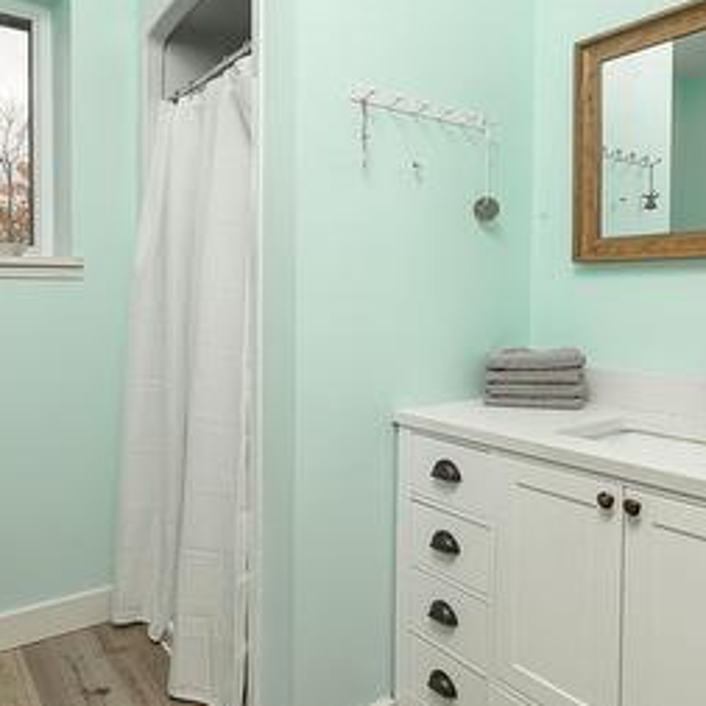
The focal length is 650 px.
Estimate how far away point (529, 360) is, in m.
1.69
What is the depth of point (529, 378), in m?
1.69
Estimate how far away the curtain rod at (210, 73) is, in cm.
190.5
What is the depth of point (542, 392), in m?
1.69
